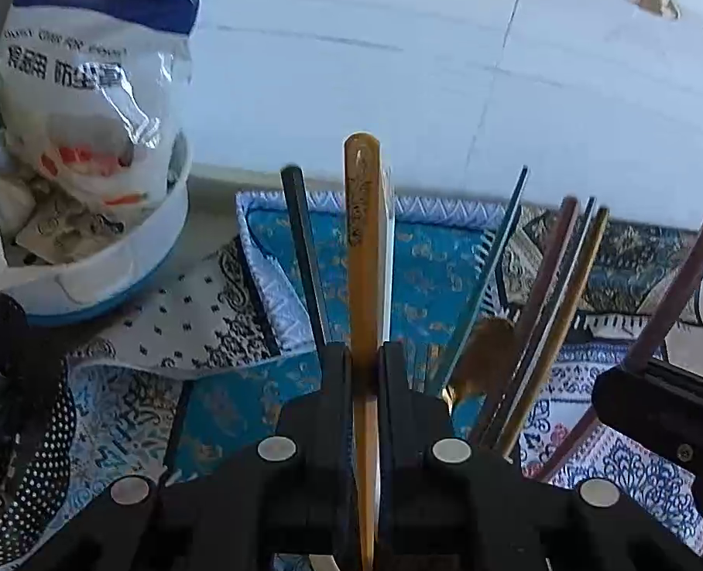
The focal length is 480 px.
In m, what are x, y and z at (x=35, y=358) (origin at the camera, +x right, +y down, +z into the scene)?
(-0.186, 0.048, 0.235)

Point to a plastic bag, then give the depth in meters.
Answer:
(96, 34), 0.195 meters

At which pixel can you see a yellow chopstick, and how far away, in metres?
(365, 204), 0.104 metres

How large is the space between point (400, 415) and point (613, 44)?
317 millimetres

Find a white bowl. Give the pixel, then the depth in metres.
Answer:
[119,266], 0.249 metres

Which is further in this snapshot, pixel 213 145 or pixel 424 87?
pixel 213 145

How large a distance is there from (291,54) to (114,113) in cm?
13.7

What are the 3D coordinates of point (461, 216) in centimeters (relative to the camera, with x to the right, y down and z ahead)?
(9.0, -5.6, 38.0)

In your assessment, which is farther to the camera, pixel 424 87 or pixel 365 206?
pixel 424 87

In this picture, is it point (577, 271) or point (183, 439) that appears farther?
point (183, 439)

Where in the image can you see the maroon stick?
[700,251]

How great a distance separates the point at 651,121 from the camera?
310 millimetres

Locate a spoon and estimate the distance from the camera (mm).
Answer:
(483, 351), 186 mm

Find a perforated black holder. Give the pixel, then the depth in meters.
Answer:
(3, 436), 0.217 meters

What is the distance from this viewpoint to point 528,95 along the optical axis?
0.31 m

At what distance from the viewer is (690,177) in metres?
0.34

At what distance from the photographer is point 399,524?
2.69 inches

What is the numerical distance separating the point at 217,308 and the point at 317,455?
275 millimetres

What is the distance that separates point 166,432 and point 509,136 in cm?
32.7

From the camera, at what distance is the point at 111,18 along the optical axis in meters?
0.19

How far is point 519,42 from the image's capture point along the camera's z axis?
282 millimetres

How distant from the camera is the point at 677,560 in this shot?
4.9cm

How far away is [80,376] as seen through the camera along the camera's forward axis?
278 millimetres
